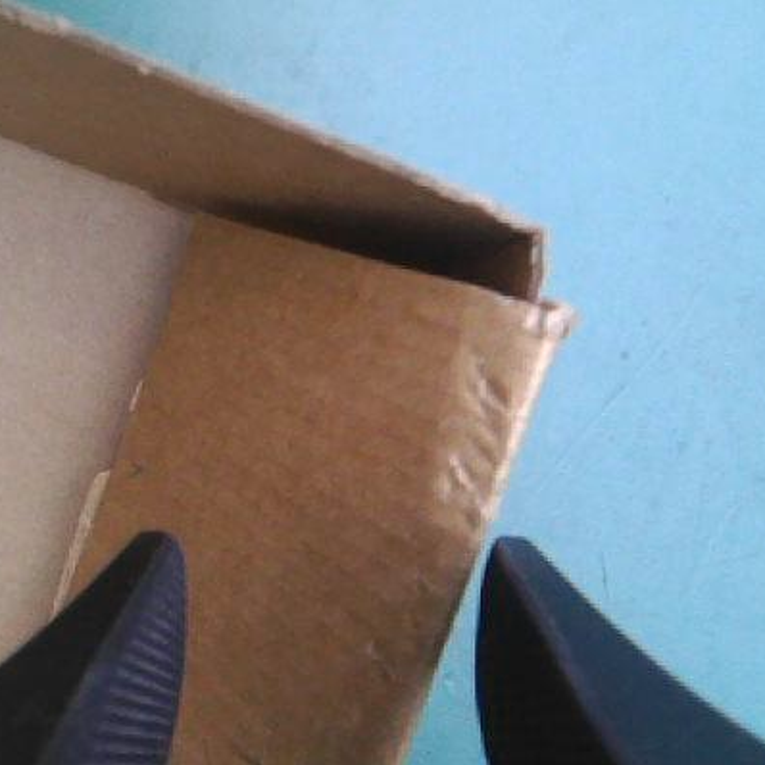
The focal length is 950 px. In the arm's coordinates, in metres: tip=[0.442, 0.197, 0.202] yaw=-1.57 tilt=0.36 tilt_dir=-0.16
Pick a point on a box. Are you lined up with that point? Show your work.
Box: pixel (10, 252)
Spot straight below the gripper: (325, 577)
Gap right in the picture: about -0.068 m
Gap up in the picture: about 0.054 m
Picture right, in the arm's axes = (cos(yaw), sin(yaw)) = (cos(-1.57), sin(-1.57)) = (0.001, -1.000)
Picture up, in the arm's axes = (-sin(yaw), cos(yaw)) = (1.000, 0.001)
Move = gap right * picture right + gap up * picture up = -0.068 * (0.001, -1.000) + 0.054 * (1.000, 0.001) = (0.054, 0.068) m
Goal = tip + move = (0.442, 0.197) + (0.054, 0.068) = (0.496, 0.265) m
Distance to move = sqrt(0.054^2 + 0.068^2) = 0.087 m
Lined up (within 0.02 m)? 0.087 >= 0.02, so no
